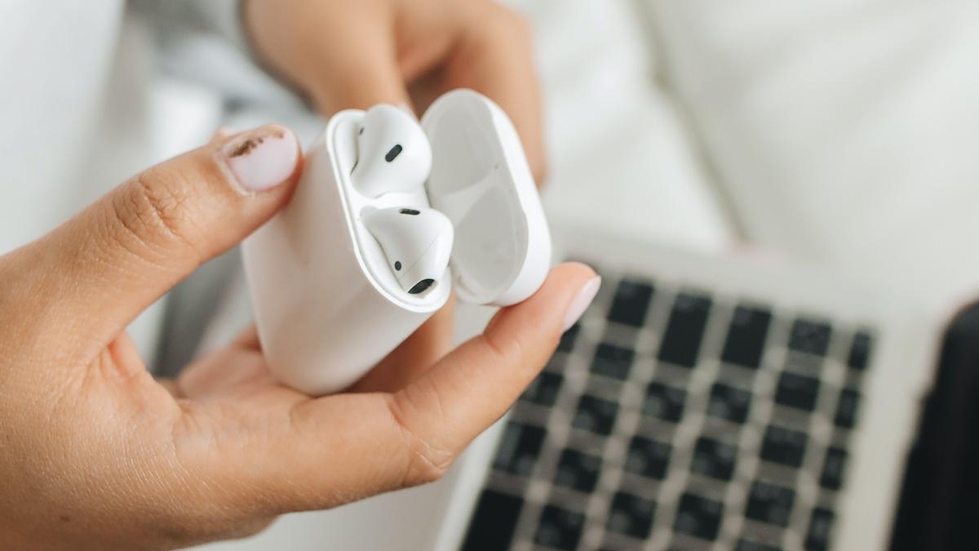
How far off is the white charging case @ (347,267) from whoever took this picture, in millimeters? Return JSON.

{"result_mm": 250}

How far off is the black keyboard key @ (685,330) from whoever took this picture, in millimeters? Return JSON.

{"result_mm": 371}

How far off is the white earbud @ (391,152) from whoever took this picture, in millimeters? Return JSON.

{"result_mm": 251}

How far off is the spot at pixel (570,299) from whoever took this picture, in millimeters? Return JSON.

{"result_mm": 265}

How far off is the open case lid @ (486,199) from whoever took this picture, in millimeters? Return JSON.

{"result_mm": 252}

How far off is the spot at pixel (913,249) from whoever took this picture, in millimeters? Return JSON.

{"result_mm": 445}

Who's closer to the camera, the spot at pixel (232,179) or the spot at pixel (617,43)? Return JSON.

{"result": "spot at pixel (232,179)"}

